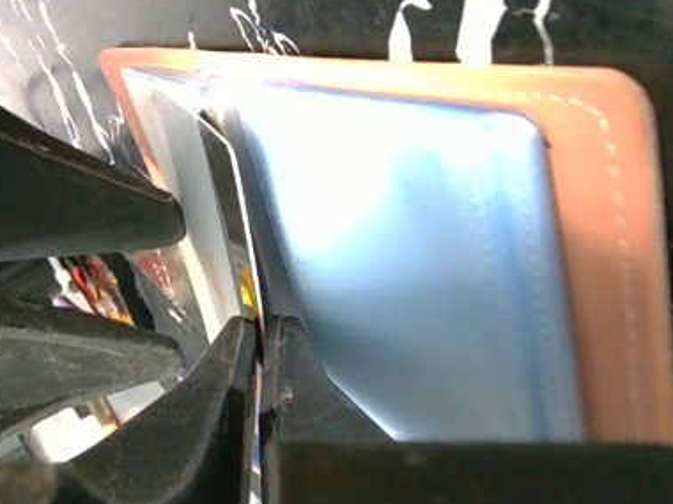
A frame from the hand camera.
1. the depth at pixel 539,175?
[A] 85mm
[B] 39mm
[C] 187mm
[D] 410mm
A
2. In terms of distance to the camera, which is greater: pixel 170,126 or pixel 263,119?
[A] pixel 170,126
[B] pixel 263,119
A
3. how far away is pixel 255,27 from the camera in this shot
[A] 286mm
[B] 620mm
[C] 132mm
C
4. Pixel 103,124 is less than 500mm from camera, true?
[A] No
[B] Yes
B
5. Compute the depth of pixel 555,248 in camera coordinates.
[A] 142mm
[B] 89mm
B
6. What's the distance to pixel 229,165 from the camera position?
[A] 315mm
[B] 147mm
B
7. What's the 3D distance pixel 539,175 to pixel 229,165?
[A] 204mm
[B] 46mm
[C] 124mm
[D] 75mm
D
